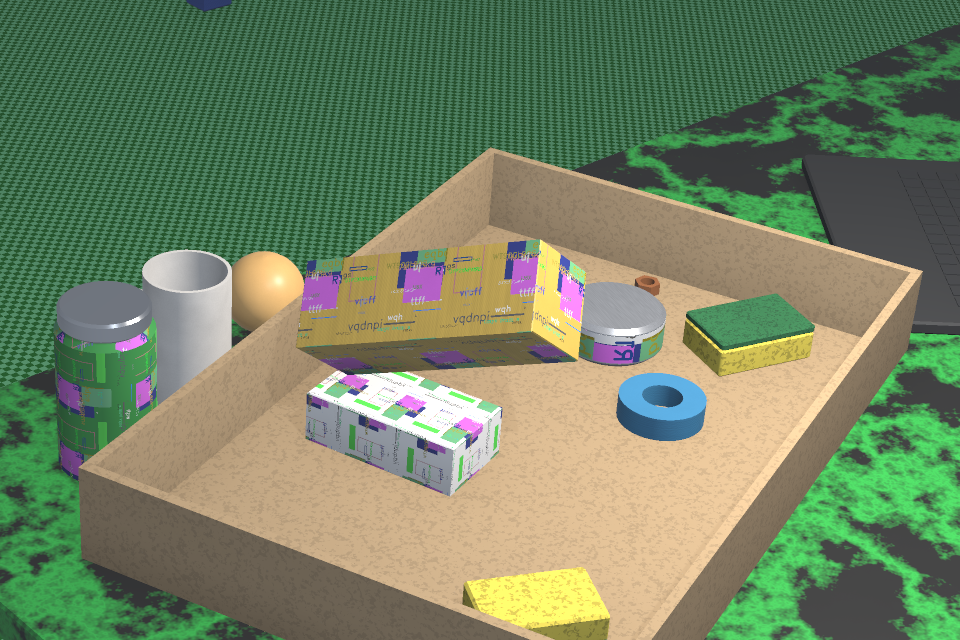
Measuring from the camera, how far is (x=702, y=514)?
152.0cm

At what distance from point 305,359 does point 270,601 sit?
1.024 feet

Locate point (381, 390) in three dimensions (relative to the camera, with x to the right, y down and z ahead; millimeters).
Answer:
(-73, 52, 1558)

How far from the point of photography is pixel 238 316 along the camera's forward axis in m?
1.676

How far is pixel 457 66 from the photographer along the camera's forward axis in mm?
3765

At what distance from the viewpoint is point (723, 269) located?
1.794 m

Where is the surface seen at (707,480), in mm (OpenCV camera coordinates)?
(169, 120, 1559)

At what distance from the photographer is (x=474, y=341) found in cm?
145.6

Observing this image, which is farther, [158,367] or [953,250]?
[953,250]

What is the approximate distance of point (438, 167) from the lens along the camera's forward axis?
11.170ft

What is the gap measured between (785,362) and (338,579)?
1.751ft

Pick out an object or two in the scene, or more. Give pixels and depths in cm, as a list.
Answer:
- jar (102, 367): 144.7 cm
- can (620, 324): 168.0 cm

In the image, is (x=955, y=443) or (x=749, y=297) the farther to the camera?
(x=749, y=297)

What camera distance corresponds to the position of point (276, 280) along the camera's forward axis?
1666mm

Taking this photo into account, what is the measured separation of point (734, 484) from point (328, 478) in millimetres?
301

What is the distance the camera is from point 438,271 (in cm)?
147.5

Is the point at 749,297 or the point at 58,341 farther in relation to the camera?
the point at 749,297

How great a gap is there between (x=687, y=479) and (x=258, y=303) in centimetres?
37.1
